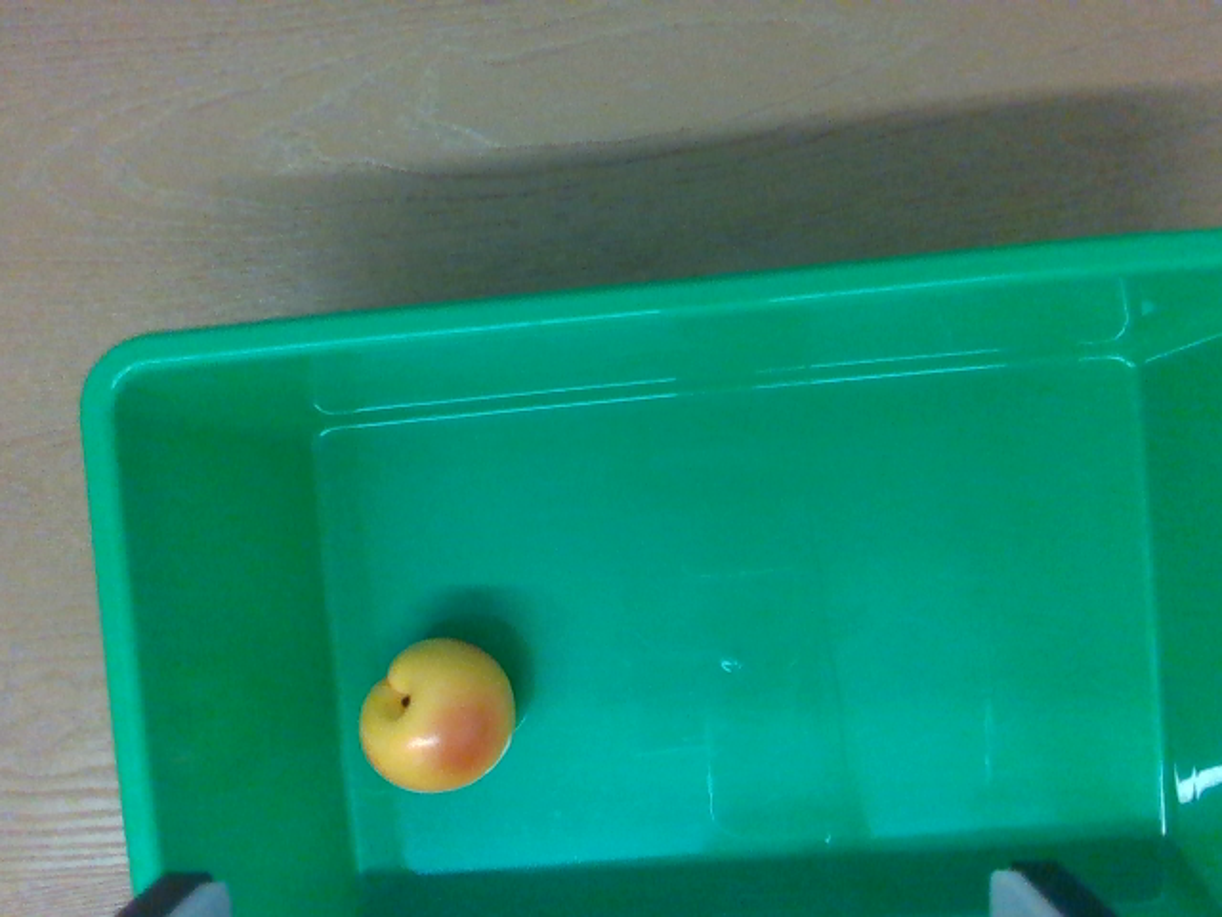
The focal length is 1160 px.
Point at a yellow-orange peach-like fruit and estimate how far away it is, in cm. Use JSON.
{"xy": [438, 715], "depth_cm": 45.0}
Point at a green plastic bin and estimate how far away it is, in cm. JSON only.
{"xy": [212, 574], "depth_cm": 42.6}
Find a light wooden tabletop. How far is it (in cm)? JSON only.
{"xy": [382, 115], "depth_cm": 49.3}
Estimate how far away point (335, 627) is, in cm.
50.5
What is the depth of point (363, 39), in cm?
49.1
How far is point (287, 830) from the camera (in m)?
0.464
